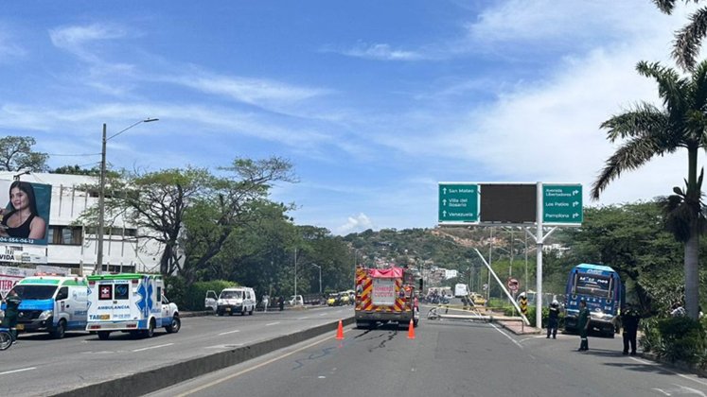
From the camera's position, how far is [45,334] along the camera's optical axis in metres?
32.5

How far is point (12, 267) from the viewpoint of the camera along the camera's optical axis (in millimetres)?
42562

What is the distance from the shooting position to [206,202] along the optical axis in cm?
6012

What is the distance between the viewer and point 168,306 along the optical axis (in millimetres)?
32031

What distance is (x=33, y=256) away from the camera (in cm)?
5006

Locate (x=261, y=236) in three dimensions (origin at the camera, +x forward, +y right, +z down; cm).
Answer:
(7925, -929, 388)

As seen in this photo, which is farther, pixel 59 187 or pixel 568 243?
pixel 59 187

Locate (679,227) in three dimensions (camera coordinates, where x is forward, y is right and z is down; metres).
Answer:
(23.91, 9.94, 0.88)

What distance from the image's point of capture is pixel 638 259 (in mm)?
48156

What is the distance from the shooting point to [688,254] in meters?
24.0

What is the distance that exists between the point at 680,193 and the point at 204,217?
4134cm

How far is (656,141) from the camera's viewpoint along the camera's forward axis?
981 inches

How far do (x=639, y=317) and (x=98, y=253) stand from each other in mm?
27220

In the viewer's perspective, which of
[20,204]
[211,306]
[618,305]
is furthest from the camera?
[211,306]

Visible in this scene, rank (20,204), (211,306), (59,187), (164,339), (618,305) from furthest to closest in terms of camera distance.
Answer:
(59,187) → (211,306) → (20,204) → (618,305) → (164,339)

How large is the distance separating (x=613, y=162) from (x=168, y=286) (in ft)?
137

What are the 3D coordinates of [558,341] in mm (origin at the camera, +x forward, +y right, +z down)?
(32344, 8486, 5924)

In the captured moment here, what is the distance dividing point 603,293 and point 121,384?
1236 inches

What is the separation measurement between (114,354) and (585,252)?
119 feet

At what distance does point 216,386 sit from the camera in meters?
14.5

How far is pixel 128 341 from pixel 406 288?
1322 centimetres

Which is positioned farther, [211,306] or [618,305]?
[211,306]

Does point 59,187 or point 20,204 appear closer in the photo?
point 20,204
